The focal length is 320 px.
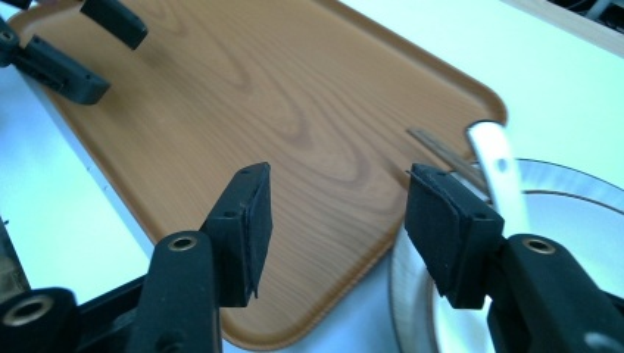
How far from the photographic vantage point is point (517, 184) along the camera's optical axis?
12.9 centimetres

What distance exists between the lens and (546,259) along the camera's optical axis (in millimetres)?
62

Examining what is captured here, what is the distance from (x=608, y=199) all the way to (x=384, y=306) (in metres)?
0.150

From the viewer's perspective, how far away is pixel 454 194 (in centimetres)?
8.2

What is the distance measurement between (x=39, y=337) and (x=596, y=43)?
46.0 cm

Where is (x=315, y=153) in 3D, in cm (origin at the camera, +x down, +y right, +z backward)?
(-1.6, 0.3, -23.3)

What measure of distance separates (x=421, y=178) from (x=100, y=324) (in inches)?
3.37

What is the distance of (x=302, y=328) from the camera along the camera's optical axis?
16.4 centimetres

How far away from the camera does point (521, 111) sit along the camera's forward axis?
0.871ft

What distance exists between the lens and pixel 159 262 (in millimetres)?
62

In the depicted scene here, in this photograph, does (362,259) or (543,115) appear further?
(543,115)

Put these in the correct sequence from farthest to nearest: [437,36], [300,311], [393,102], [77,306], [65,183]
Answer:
[437,36] > [393,102] > [65,183] > [300,311] > [77,306]

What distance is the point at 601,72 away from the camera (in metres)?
0.297

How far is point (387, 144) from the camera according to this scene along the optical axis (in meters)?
0.238

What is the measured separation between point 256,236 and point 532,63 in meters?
0.334

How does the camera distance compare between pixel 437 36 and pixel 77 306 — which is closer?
pixel 77 306

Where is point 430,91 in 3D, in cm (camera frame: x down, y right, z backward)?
(-7.1, 10.1, -27.0)
